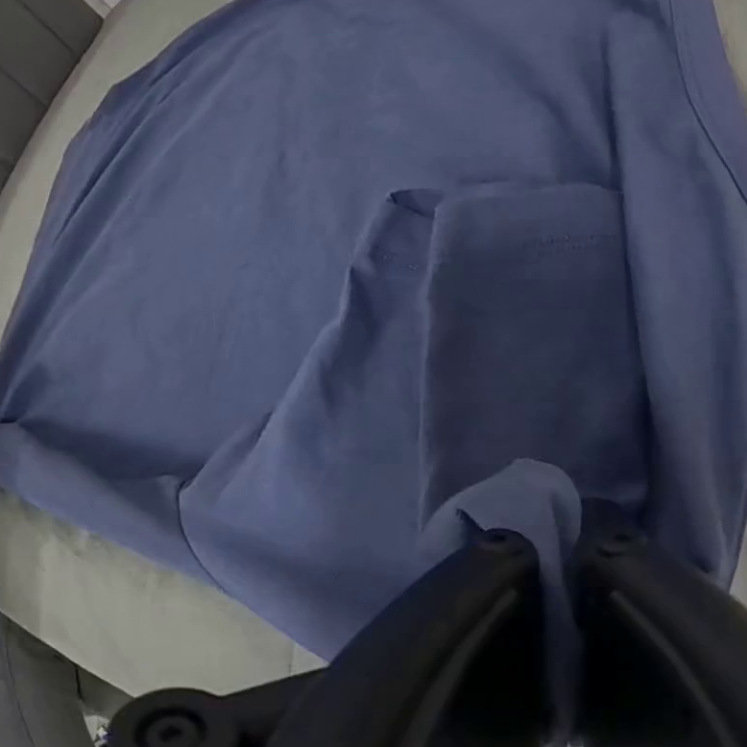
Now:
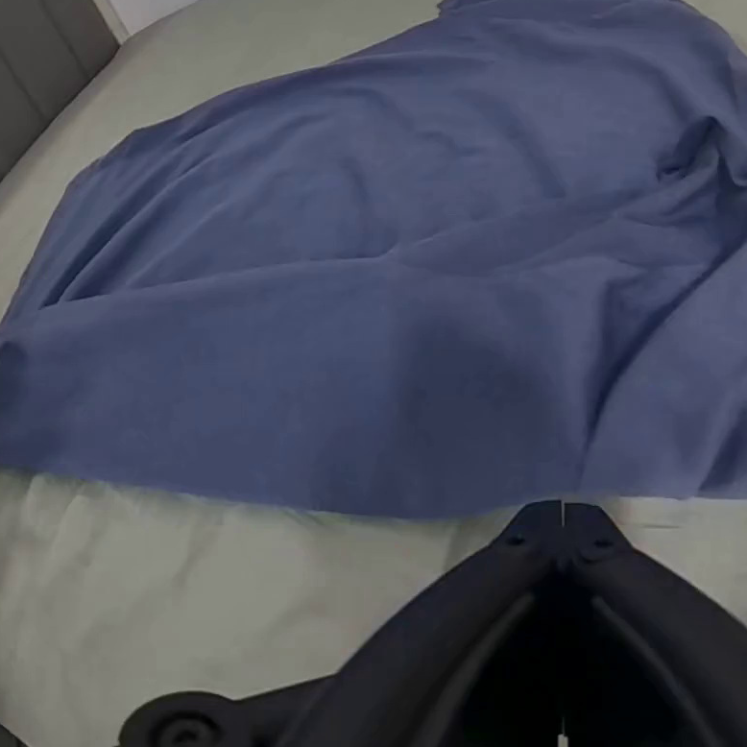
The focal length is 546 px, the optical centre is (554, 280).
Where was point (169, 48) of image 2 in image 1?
[146, 8]
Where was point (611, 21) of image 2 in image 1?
out of view
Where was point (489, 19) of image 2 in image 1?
out of view
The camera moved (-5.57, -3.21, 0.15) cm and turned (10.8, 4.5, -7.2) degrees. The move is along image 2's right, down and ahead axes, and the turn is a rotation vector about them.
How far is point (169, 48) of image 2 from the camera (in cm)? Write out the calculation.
Match in image 1: (146, 8)
Lens distortion: too large to triangulate
Depth by eye ≈ 69.4 cm
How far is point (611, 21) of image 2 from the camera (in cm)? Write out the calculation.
Match in image 1: out of view, so can't triangulate
Depth by eye ≈ 35.7 cm
